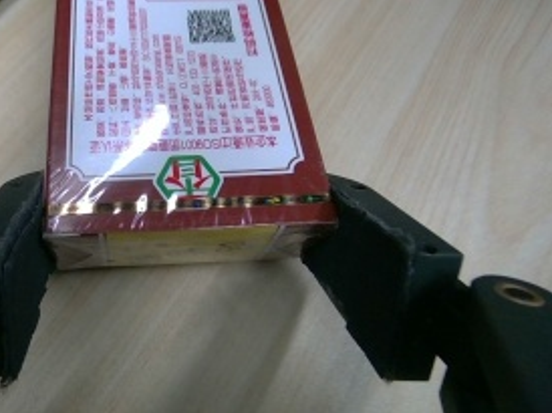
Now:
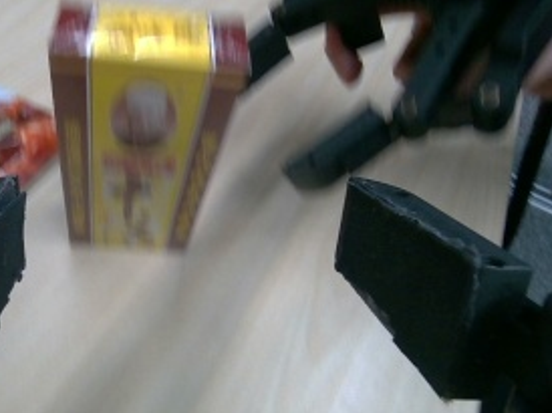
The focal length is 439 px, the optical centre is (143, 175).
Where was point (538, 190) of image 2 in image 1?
out of view
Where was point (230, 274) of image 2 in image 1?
[350, 111]
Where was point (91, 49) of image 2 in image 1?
out of view
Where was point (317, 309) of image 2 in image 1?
[504, 163]
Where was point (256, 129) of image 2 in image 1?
out of view
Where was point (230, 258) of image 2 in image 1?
[349, 86]
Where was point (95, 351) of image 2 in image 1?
hidden
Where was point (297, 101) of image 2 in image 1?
out of view
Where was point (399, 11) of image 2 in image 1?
out of view
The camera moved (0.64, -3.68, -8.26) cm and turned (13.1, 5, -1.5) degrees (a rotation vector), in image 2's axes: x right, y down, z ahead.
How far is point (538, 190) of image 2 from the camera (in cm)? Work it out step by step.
Same point in image 1: out of view, so can't triangulate
Depth ≈ 112.2 cm
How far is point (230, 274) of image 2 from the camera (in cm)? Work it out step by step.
Same point in image 1: (350, 111)
Lens distortion: small
With the camera's turn undone = (350, 111) rotated by (-13.1, -5, 1.5) degrees = (304, 217)
Parallax in x = 304 - 230 = 74 px
Pixels from centre = 304 - 143 = 161 px
Depth = (focal length × move right - pixels from centre × move ahead) / parallax = (439 × 0.64 - 161 × (-8.26)) / 74 = (280.96 - (-1329.86)) / 74 = 1610.82 / 74 = 21.8 cm
